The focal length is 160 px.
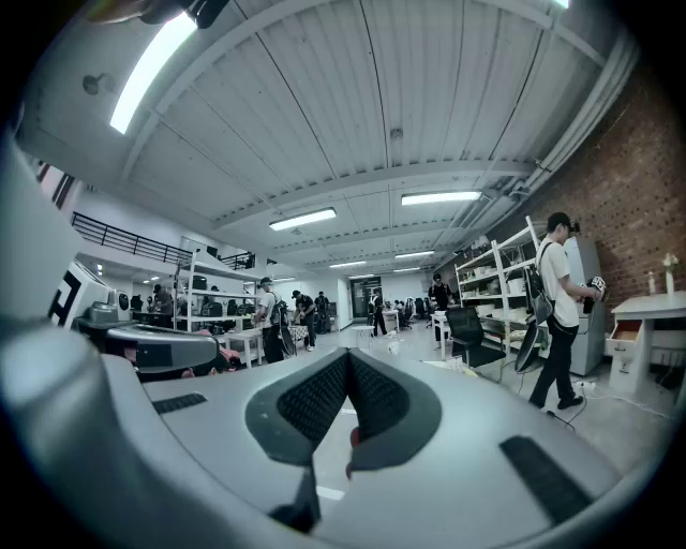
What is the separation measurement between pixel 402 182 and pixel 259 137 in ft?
6.698

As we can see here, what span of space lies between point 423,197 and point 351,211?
1.430 meters

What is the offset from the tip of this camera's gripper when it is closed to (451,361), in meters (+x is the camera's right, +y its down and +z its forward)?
(0.546, 0.432, 0.587)

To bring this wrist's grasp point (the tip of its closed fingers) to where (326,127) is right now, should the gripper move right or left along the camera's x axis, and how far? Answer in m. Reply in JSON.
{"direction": "left", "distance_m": 0.226}

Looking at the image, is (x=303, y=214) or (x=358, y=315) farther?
(x=358, y=315)

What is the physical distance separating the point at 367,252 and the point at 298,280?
2653mm

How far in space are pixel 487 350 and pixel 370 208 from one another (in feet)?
9.557

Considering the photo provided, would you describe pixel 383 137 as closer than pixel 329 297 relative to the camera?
Yes

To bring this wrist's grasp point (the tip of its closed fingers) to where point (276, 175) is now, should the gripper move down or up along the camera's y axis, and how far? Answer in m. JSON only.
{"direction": "up", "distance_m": 1.361}

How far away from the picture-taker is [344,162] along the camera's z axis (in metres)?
1.876

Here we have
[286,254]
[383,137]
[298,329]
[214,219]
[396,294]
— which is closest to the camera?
[383,137]

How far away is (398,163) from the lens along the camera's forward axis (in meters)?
1.904

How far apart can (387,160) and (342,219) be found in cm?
165.2

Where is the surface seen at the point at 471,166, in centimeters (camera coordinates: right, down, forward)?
(167.1, -139.9, 166.9)

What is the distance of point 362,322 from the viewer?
5.711m

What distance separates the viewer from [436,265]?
16.900 ft

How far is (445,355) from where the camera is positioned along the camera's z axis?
260.9 centimetres

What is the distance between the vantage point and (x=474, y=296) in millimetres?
3306

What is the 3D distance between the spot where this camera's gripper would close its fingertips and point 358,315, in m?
5.807

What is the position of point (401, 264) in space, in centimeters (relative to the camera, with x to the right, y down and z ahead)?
(178.4, -16.7, 529.7)

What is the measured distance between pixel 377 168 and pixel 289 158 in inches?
45.87

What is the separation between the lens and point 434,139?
1.486 m

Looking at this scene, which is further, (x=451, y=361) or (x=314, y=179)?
(x=314, y=179)

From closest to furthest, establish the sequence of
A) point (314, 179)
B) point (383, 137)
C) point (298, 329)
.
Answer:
point (383, 137), point (314, 179), point (298, 329)

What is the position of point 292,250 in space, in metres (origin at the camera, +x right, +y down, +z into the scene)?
(-1.594, -0.534, 4.410)

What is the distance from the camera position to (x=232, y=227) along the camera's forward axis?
3.162 meters

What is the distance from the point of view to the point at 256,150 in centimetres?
151.9
